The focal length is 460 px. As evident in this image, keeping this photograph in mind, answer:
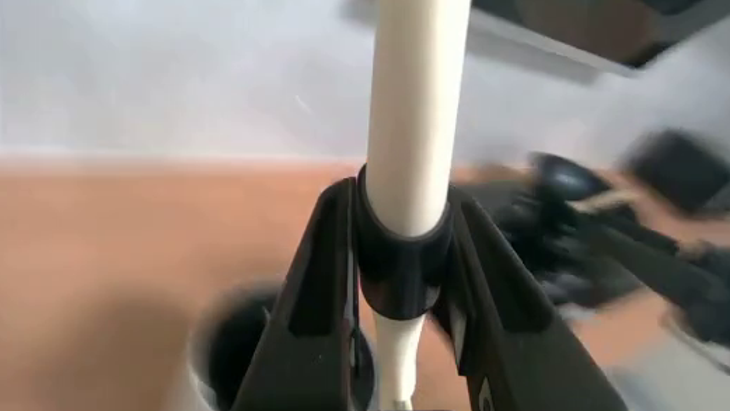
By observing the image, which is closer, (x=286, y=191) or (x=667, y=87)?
(x=286, y=191)

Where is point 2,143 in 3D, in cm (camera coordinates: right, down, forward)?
(-47.0, -8.0, 57.6)

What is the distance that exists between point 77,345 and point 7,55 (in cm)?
34.4

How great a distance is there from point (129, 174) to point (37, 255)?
19.4 cm

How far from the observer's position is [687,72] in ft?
4.473

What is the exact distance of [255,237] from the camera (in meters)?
0.688

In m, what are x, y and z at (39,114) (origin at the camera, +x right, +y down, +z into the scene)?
(-0.419, -0.117, 0.576)

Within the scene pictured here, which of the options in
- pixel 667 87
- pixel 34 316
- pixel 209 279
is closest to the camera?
pixel 34 316

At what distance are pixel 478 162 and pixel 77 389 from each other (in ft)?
3.281

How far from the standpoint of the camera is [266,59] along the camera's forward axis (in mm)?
679

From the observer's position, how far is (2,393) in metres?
0.394

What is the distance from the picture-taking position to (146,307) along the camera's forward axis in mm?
518

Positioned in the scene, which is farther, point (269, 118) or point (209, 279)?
point (269, 118)

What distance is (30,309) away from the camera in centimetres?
46.0

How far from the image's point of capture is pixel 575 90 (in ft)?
3.818

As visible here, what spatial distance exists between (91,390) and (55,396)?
0.098 feet

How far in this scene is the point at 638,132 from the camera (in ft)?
5.053

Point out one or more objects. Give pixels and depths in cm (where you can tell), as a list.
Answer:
- white knife handle (416,115)
- holder (233,368): 30.5 cm
